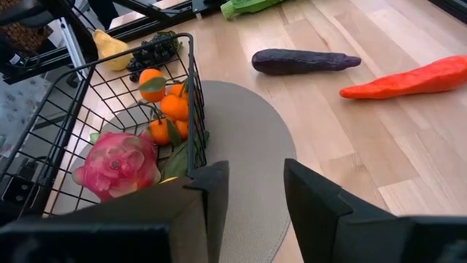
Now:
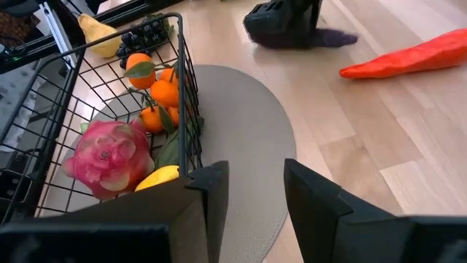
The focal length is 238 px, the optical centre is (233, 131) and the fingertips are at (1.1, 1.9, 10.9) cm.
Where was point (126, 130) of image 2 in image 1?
[136, 142]
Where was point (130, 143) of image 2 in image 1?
[140, 154]
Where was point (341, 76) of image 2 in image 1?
[342, 96]
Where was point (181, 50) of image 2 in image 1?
[191, 68]
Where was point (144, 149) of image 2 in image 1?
[152, 160]
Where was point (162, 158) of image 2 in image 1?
[168, 169]
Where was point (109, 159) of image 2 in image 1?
[119, 169]
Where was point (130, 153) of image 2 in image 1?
[139, 164]
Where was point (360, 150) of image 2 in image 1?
[360, 168]
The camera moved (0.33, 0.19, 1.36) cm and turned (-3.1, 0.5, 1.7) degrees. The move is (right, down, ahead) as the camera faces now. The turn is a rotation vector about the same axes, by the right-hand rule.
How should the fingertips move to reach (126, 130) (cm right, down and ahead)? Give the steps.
Match in image 1: (136, 142)
Lens distortion: small
With the camera's turn undone = (136, 142) rotated by (3.1, -0.5, -1.7) degrees = (134, 132)
Disparity in x = 134 - 126 = 8 px, too small to triangulate
Depth by eye: about 26.7 cm
Right of the camera = (x - centre x) * depth / focal length = (126 - 233) * 26.7 / 238 = -12.0 cm
Down from the camera = (y - centre y) * depth / focal length = (130 - 131) * 26.7 / 238 = -0.1 cm
From the fingertips = (right, down, depth) - fingertips = (-12.0, -0.1, 26.7) - (1.1, 1.9, 10.9) = (-13.1, -2.0, 15.8) cm
If I closed now, would that point be between the fingertips? no
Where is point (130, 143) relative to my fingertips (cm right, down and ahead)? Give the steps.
Match in image 1: (140, 154)
Lens distortion: small
With the camera's turn undone = (140, 154) rotated by (3.1, -0.5, -1.7) degrees = (139, 144)
Disparity in x = 139 - 130 = 9 px, too small to triangulate
Depth by eye: about 26.1 cm
Right of the camera = (x - centre x) * depth / focal length = (130 - 233) * 26.1 / 238 = -11.3 cm
Down from the camera = (y - centre y) * depth / focal length = (143 - 131) * 26.1 / 238 = 1.3 cm
From the fingertips = (right, down, depth) - fingertips = (-11.3, 1.3, 26.1) - (1.1, 1.9, 10.9) = (-12.4, -0.6, 15.2) cm
If I closed now, would that point be between the fingertips? no
